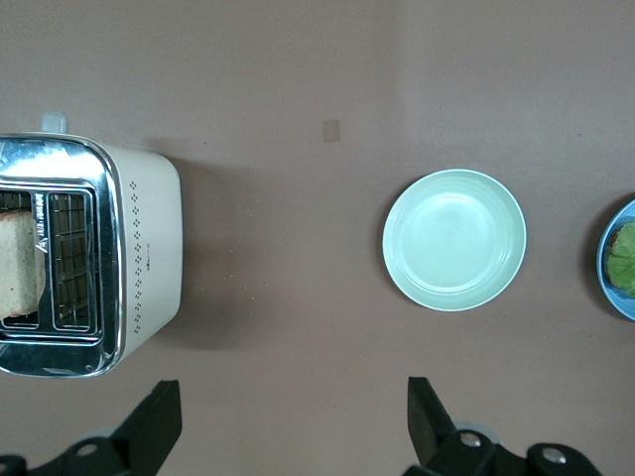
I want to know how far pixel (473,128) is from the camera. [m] 0.53 metres
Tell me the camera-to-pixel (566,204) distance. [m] 0.54 metres
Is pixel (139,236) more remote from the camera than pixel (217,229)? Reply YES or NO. NO
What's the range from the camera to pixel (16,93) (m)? 0.53 metres
